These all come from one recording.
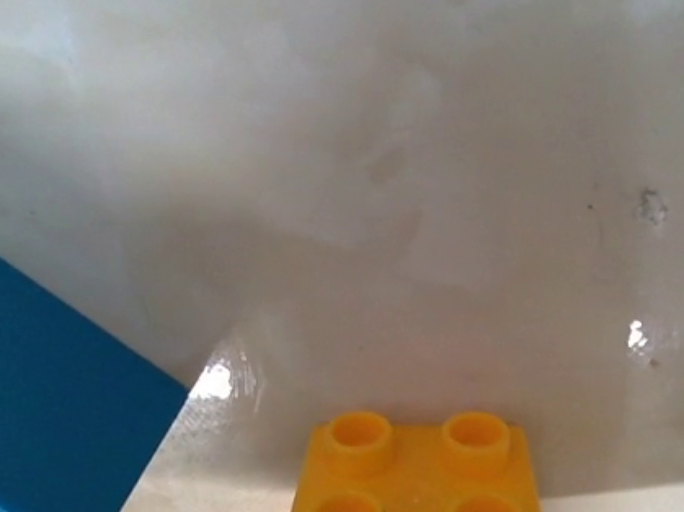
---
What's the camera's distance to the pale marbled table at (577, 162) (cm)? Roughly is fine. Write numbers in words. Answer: Eight centimetres
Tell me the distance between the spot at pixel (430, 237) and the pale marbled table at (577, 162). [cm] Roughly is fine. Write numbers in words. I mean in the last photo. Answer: Two centimetres
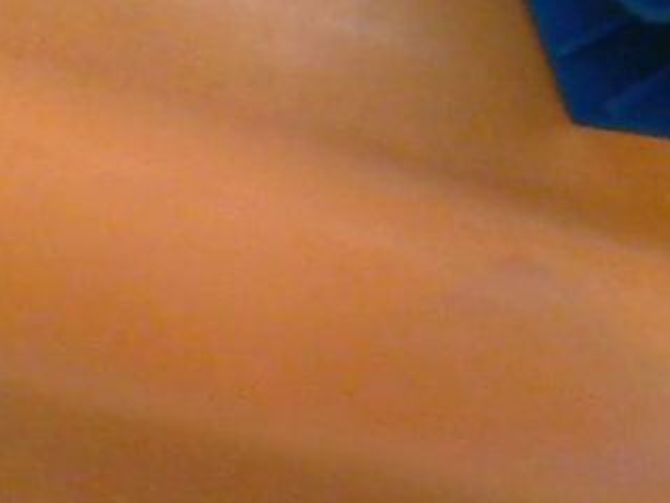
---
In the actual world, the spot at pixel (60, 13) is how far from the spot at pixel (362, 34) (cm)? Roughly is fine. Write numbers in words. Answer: Three centimetres
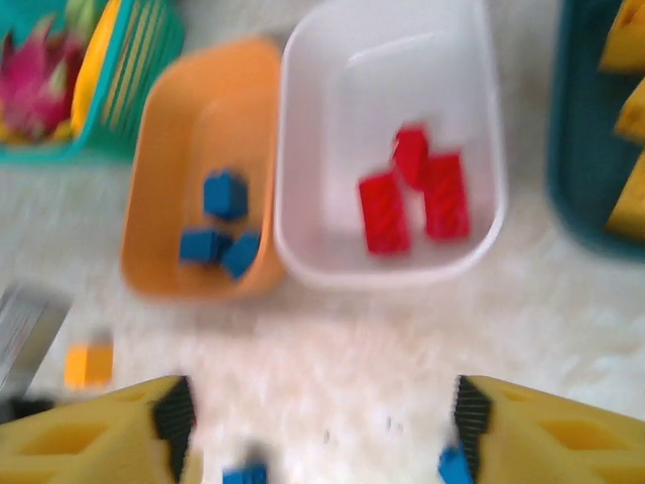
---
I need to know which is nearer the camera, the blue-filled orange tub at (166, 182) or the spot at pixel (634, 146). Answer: The spot at pixel (634, 146)
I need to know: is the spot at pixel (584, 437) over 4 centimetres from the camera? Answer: Yes
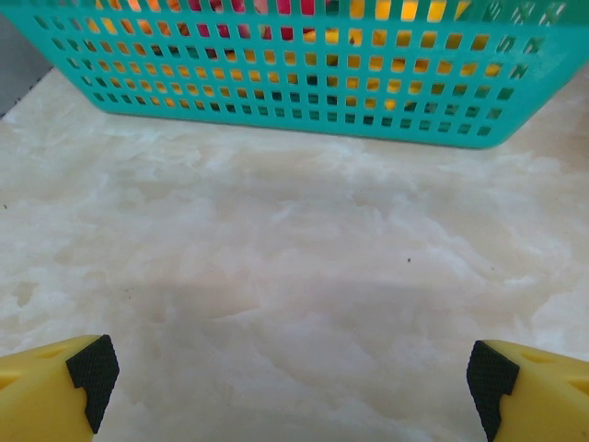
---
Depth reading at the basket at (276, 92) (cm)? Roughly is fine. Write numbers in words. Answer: Twenty-two centimetres
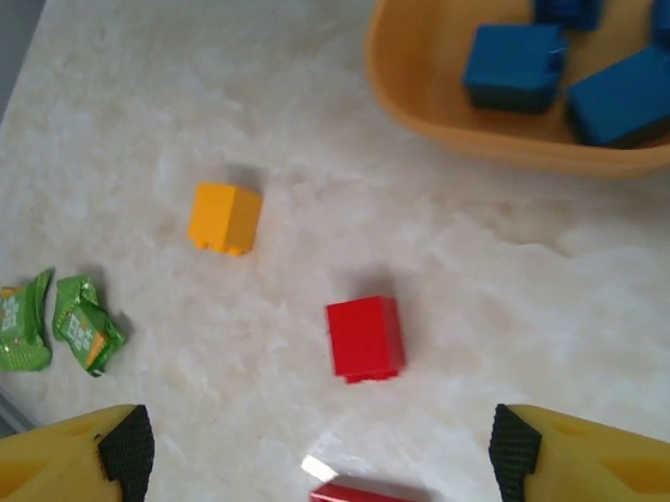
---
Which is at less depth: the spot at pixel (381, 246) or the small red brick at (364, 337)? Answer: The small red brick at (364, 337)
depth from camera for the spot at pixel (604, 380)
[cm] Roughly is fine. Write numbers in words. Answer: Twenty-two centimetres
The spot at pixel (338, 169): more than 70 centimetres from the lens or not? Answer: No
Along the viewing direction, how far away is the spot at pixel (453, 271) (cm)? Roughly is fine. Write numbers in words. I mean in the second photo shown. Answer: Nine centimetres
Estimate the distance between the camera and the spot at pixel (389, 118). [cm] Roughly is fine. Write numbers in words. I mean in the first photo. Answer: Eight centimetres
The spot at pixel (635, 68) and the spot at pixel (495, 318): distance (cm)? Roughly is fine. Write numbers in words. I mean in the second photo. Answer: Three centimetres
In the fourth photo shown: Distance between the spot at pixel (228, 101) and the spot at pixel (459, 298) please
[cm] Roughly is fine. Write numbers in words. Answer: Seventeen centimetres
